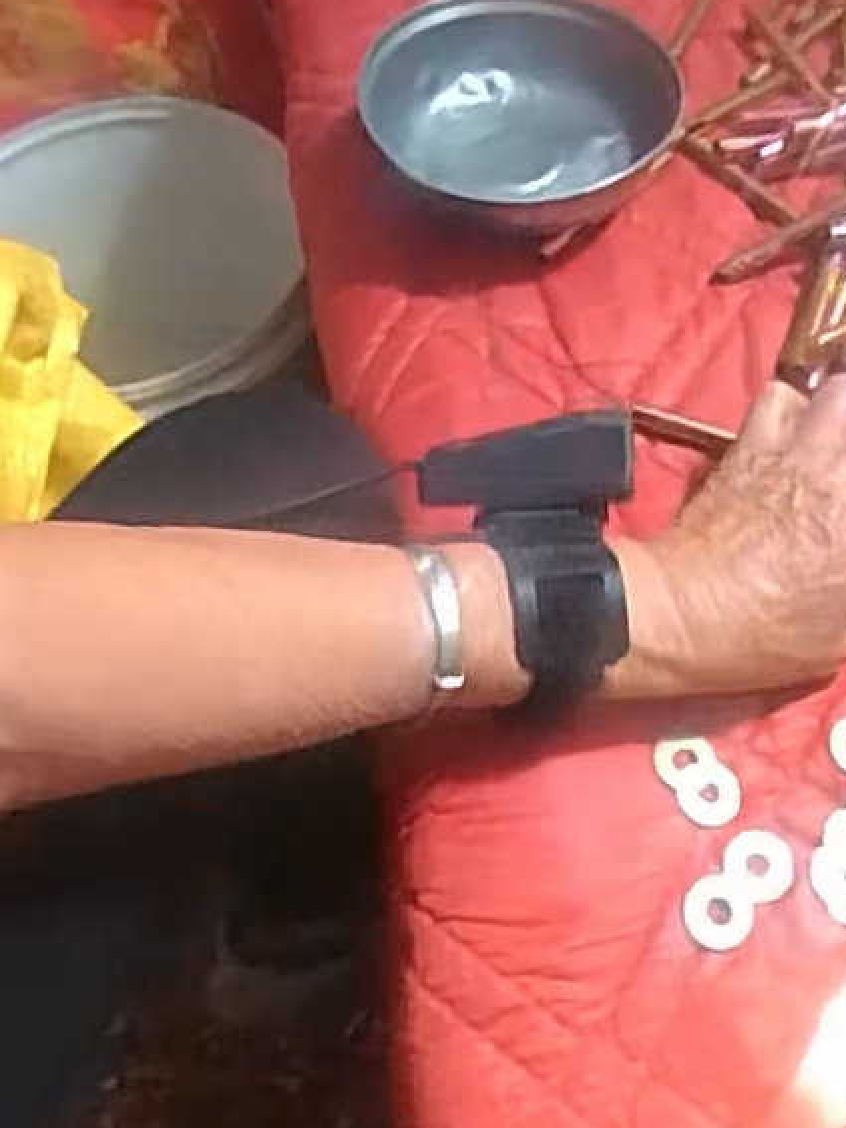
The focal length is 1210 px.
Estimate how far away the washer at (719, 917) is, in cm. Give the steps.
Opposite edges: (719, 874), (719, 952)
Actual span ≈ 2.5 cm
Apparent span = 952 - 874 = 78 px
Distance from the camera = focal length * actual span / apparent span = 1210 * 2.5 / 78 = 38.8 cm
